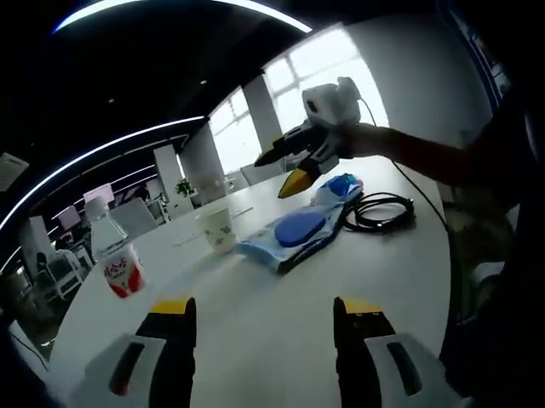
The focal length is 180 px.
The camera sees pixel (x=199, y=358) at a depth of 12.3 centimetres.
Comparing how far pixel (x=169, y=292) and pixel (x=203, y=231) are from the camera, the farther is pixel (x=203, y=231).
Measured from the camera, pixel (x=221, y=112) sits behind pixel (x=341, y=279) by 374.3 centimetres.
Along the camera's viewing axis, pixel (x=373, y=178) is 55.2 centimetres out.
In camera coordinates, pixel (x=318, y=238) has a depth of 27.1 centimetres.
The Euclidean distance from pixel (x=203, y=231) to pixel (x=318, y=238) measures 20.7 centimetres.
